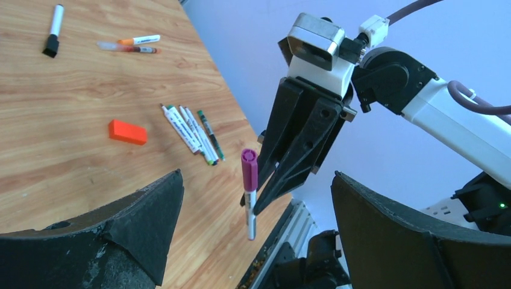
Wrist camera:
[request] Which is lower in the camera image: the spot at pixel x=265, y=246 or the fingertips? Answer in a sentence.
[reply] The spot at pixel x=265, y=246 is lower in the camera image.
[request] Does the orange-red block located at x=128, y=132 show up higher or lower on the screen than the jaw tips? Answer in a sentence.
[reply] In the image, the orange-red block located at x=128, y=132 appears higher than the jaw tips.
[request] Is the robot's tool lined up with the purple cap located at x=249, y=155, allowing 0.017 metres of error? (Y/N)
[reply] N.
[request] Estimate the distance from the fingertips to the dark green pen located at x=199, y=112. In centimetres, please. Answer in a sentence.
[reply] Distance from the claw tips to the dark green pen located at x=199, y=112 is estimated at 43.3 centimetres.
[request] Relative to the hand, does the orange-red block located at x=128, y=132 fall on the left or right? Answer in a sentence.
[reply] Measured against the claw, the orange-red block located at x=128, y=132 lies left.
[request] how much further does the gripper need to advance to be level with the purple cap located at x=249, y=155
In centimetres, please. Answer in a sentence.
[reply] The purple cap located at x=249, y=155 lies ahead of the gripper tips, along the gripper axis, by 3.7 centimetres.
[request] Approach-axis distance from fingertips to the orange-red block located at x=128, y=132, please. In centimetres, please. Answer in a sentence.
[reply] Measured along the approach axis, the fingertips are short of the orange-red block located at x=128, y=132 by 16.6 centimetres.
